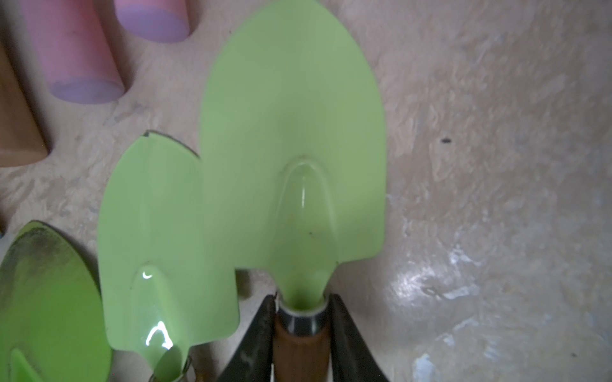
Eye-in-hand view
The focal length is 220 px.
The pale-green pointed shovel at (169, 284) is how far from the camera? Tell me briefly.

Looks like 9.7 centimetres.

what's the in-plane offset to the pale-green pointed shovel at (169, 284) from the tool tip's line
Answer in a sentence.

Go 6.1 centimetres to the left and 0.8 centimetres up.

